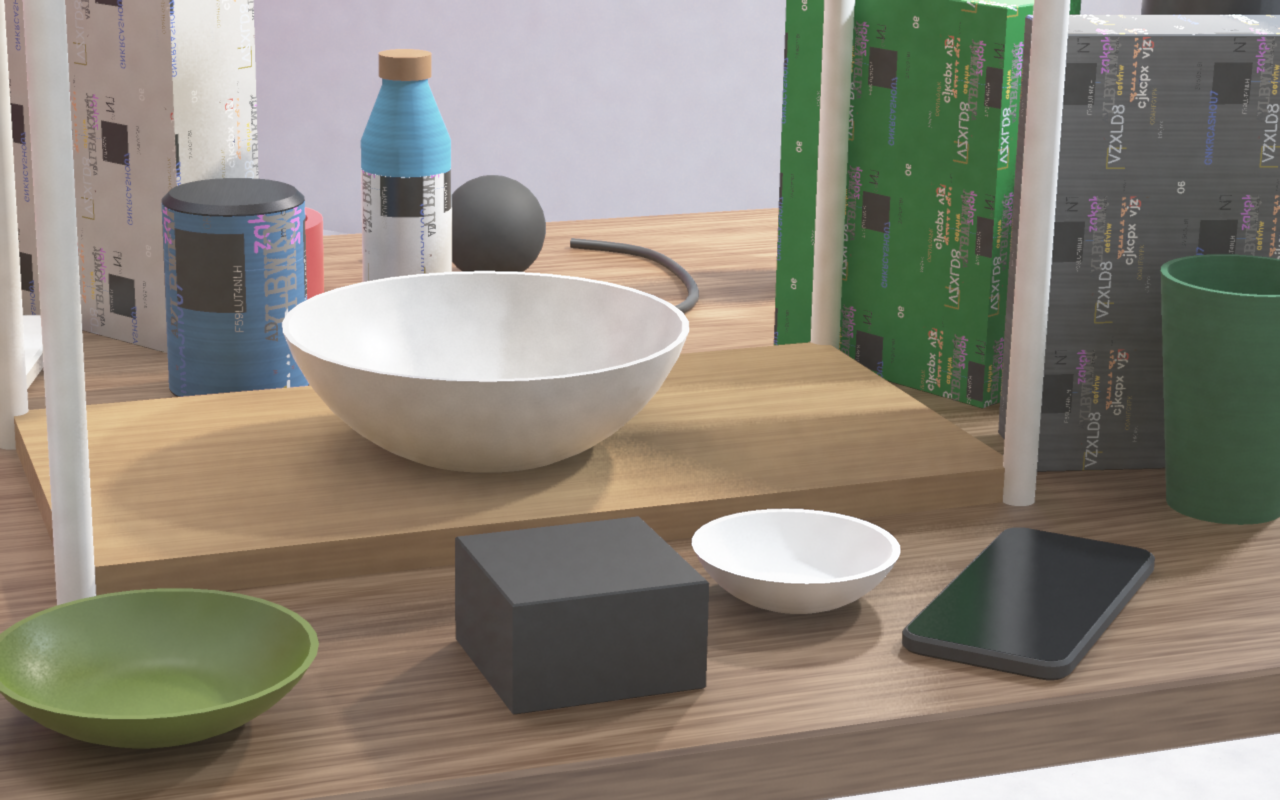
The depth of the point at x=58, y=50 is 0.9 m.
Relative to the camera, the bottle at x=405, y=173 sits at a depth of 1.4 m.
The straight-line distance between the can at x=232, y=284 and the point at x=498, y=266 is 0.3 m.
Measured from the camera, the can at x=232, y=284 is 1.3 m away.
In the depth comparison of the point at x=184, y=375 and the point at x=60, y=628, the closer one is the point at x=60, y=628.
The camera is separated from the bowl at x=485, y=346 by 1.2 m.
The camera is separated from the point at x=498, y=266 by 1.5 m.
